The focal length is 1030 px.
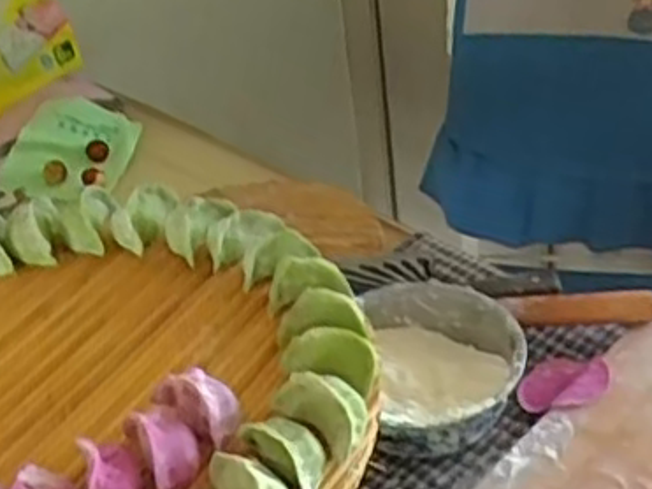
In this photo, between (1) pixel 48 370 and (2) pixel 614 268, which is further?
(2) pixel 614 268

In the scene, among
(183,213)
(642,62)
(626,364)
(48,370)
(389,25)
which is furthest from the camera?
(389,25)

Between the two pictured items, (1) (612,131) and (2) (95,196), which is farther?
(1) (612,131)

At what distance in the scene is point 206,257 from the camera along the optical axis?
28.91 inches

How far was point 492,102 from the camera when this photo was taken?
4.353ft

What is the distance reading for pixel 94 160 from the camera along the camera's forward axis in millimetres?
1176

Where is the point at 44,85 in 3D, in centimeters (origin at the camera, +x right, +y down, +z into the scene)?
(-34.5, -19.5, 127.1)

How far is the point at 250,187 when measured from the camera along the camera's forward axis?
3.618 feet

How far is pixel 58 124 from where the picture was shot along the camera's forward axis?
1218 mm

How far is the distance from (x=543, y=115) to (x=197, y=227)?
0.704 m

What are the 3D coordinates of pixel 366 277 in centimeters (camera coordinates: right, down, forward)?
(3.8, 3.0, 96.1)

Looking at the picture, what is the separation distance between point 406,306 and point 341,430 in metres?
0.302

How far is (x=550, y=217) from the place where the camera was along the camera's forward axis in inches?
55.19

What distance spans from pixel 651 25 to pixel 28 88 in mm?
758

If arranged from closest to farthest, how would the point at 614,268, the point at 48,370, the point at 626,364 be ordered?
the point at 48,370
the point at 626,364
the point at 614,268

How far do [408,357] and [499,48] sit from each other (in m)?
0.611

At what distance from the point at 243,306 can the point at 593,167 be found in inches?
30.91

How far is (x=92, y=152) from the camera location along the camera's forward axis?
3.862 ft

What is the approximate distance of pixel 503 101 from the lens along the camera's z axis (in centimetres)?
132.3

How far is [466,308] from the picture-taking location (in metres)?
0.853

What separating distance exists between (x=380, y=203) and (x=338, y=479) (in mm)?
1282

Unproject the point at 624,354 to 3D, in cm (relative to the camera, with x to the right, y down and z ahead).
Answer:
(24.3, 8.9, 83.4)

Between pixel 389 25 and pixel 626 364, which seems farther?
pixel 389 25
